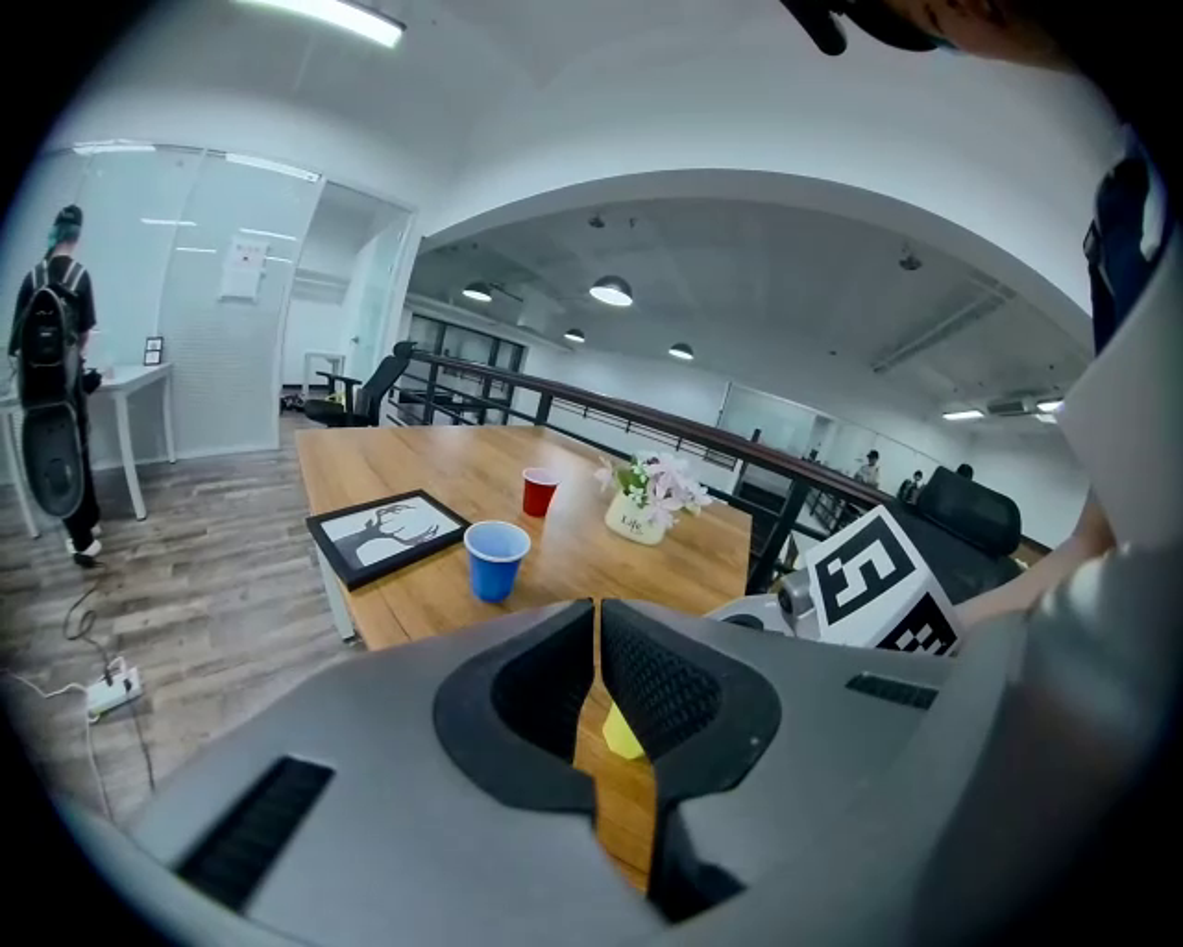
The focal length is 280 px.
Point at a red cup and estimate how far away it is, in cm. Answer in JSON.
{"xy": [540, 481], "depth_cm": 50.4}
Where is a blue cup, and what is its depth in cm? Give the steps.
Position in the image: (500, 548)
Opposite edges: (497, 522), (497, 602)
Size in pixels = 602 − 522 = 80 px
True size ≈ 9.7 cm
Distance = focal length × true size ÷ size in pixels = 280 × 9.7 ÷ 80 = 34.0 cm
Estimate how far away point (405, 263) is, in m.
2.10
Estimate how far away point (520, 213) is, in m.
1.62
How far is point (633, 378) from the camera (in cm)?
581.4
